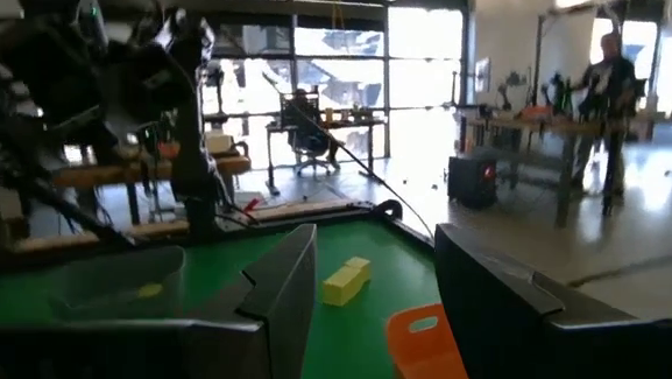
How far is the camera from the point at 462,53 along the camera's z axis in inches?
174.15

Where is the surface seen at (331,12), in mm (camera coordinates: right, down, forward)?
(-52, -2052, 4364)

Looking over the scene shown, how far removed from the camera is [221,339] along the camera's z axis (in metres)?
0.05

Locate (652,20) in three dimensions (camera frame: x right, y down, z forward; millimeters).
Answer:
(3418, -1820, 3916)

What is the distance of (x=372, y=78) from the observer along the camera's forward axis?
4555 millimetres

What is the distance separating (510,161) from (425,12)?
215.5 centimetres

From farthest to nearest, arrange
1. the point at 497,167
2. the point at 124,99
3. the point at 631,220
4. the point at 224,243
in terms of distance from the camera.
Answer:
the point at 497,167, the point at 631,220, the point at 224,243, the point at 124,99

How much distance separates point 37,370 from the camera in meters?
0.04

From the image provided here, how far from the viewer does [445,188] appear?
4284 mm

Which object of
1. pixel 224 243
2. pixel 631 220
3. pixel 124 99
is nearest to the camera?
pixel 124 99

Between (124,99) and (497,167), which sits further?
(497,167)

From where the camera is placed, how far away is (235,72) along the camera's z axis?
13.580 feet

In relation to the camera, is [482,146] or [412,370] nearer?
[412,370]

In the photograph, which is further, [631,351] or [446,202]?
[446,202]

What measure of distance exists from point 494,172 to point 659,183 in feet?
7.18

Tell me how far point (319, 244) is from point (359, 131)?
388.0 cm

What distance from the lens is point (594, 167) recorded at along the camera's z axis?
3.52 metres

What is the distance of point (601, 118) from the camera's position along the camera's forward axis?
3247 mm

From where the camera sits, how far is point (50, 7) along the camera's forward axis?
359 millimetres

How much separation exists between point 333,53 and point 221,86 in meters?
1.33

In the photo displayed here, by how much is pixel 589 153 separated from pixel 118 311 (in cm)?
380.7

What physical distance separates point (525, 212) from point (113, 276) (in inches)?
145.25

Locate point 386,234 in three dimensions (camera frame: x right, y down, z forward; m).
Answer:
(0.101, 0.090, 0.763)
